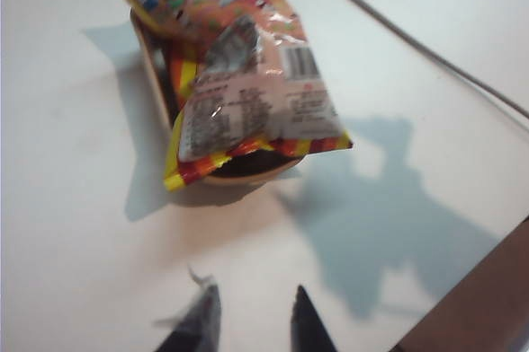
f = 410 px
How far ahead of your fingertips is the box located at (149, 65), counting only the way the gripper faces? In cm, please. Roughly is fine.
Around 23 cm

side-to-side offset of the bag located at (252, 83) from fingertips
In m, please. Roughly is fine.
Left: 0.02 m

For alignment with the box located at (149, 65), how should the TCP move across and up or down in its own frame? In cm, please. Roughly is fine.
Left: 10 cm, down: 2 cm

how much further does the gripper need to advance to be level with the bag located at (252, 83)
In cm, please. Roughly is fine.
Around 18 cm

